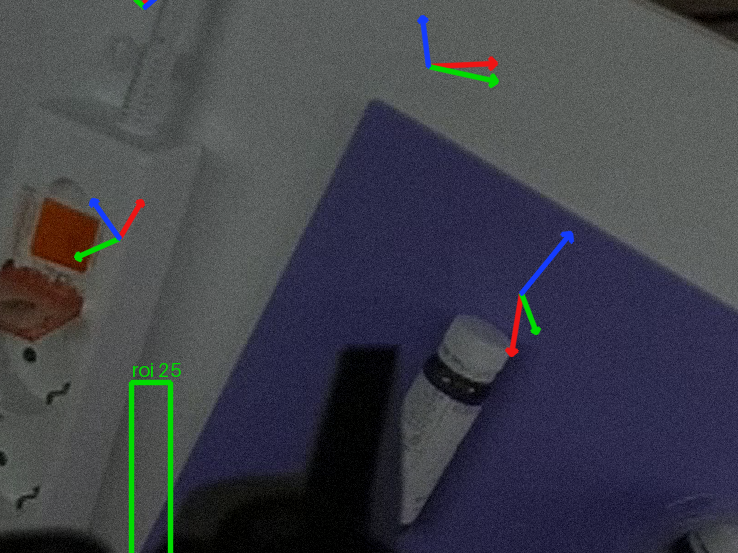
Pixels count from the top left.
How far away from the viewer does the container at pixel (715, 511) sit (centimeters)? The camera is 43.9 centimeters from the container at pixel (715, 511).
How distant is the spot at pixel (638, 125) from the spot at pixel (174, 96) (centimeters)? About 16.3 centimeters, straight-line.
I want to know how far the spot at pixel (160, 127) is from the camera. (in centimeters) 47.6 centimeters from the camera.
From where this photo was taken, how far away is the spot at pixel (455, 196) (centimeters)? Roughly 45.1 centimeters from the viewpoint.
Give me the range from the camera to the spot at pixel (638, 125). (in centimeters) The spot at pixel (638, 125) sits about 42.7 centimeters away.
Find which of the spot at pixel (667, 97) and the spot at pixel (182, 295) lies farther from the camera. That's the spot at pixel (182, 295).
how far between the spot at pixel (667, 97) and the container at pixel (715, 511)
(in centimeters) Around 13.8 centimeters.
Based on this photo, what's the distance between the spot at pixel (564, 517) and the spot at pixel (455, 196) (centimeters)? Best guess: 11.7 centimeters.
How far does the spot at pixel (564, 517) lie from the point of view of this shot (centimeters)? The camera is 46.0 centimeters from the spot at pixel (564, 517).
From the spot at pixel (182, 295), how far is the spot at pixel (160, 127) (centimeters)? Looks like 6.2 centimeters.
